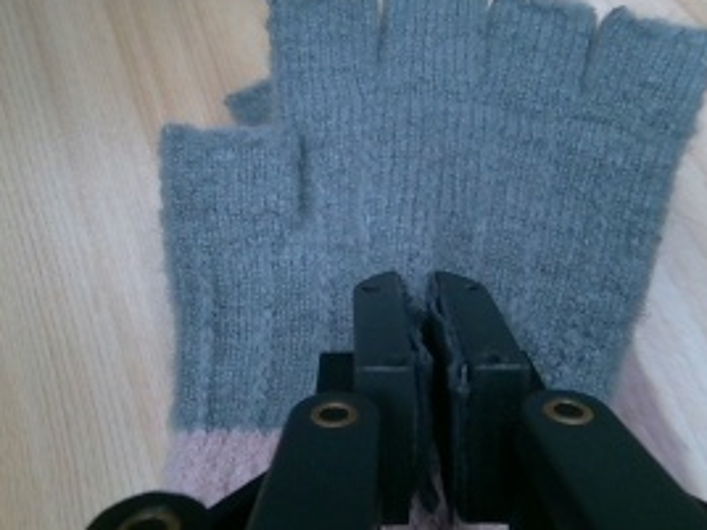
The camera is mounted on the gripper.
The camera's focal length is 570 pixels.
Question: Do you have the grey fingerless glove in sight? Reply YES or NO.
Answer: YES

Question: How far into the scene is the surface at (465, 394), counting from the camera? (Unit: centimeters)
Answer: 7.3 cm

